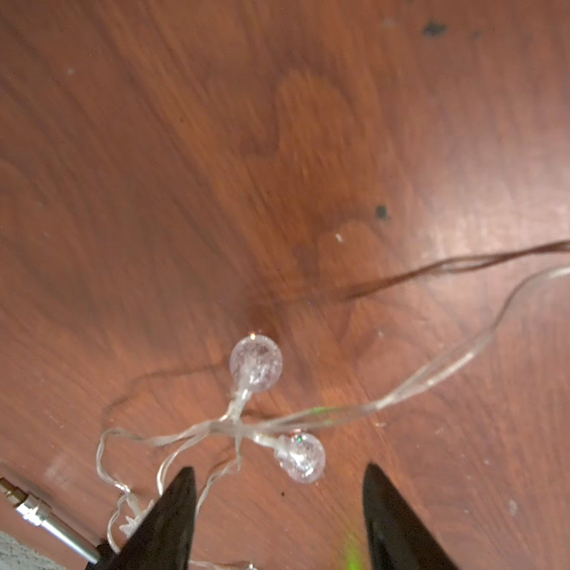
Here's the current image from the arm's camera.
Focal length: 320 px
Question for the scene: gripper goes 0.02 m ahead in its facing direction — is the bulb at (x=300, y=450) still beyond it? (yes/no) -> Yes
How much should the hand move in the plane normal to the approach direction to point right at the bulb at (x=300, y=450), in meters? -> Right 0.008 m, down 0.027 m
